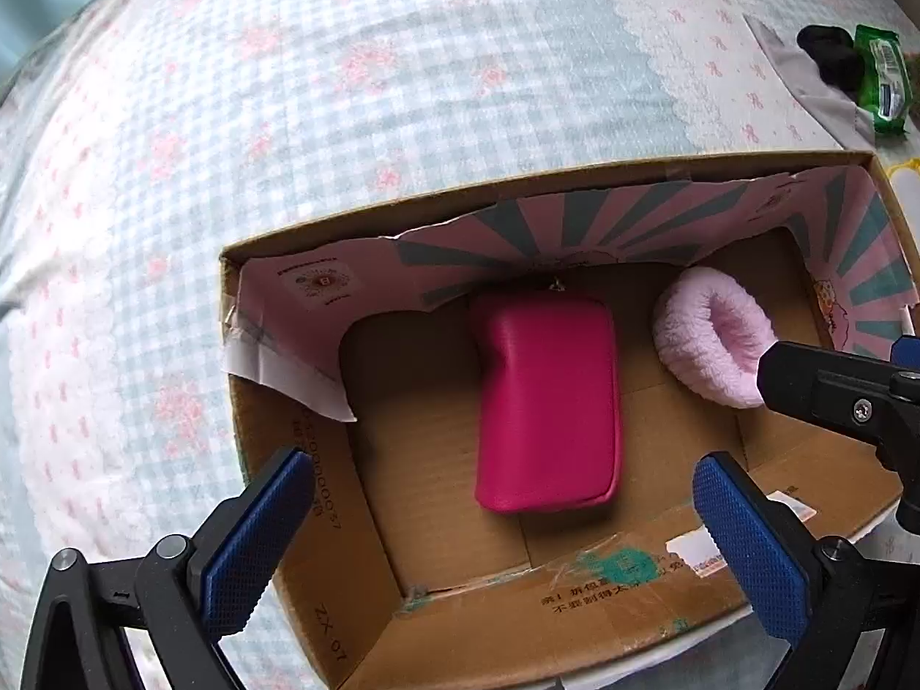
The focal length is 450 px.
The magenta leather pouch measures 0.06 m across.
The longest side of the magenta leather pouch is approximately 0.10 m.
